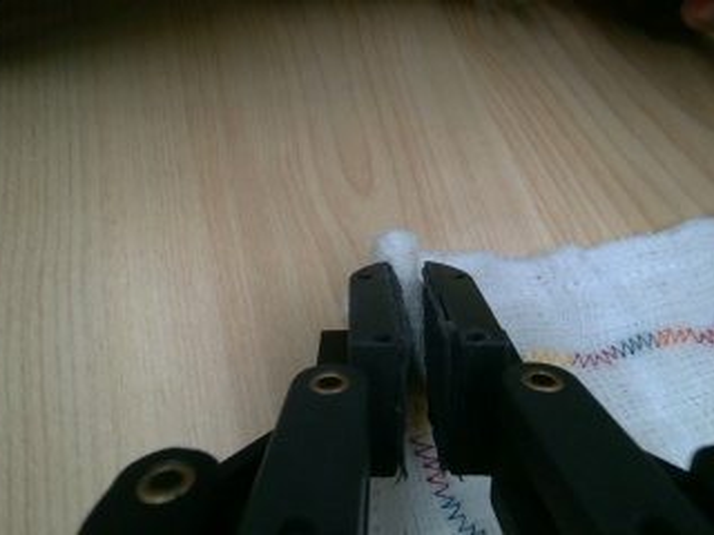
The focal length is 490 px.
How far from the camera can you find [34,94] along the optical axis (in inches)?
5.43

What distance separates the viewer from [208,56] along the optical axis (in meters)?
0.151

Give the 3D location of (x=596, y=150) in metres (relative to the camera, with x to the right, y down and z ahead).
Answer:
(0.076, -0.037, 0.151)

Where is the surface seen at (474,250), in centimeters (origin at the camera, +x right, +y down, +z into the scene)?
(3.2, -0.5, 13.1)

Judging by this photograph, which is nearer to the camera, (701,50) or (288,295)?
(288,295)

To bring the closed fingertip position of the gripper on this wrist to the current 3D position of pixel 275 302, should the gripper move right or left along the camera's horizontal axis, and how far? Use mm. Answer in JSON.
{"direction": "left", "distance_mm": 31}

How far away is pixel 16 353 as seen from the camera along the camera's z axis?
108mm

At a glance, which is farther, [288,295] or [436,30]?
[436,30]

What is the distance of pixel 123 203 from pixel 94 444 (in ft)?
0.194

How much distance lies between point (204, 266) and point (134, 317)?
0.020m

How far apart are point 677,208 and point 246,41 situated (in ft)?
0.472

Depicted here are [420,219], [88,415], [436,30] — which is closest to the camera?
[88,415]

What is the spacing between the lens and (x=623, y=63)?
17.0cm

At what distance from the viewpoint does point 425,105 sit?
5.97 inches

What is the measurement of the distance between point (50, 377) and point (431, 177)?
10.7 centimetres

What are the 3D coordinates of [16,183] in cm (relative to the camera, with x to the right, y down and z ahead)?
(-8.7, -2.1, 12.5)

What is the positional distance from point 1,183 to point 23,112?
24mm

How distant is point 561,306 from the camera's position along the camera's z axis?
126mm

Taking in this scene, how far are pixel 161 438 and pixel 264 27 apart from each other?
128 millimetres

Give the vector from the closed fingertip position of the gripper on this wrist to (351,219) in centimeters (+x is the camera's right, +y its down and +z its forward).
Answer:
(-1.3, -1.9, 1.9)

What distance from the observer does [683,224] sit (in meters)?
0.142

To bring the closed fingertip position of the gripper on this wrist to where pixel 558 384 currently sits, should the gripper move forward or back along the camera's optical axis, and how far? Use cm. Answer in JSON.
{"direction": "back", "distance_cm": 4.8}

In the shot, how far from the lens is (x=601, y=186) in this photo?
0.145m

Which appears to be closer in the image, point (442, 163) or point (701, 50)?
point (442, 163)

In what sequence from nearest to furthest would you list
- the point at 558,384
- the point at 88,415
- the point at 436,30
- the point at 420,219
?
1. the point at 558,384
2. the point at 88,415
3. the point at 420,219
4. the point at 436,30

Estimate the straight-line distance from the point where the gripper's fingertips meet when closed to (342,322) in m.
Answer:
0.017

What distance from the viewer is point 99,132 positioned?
0.135 m
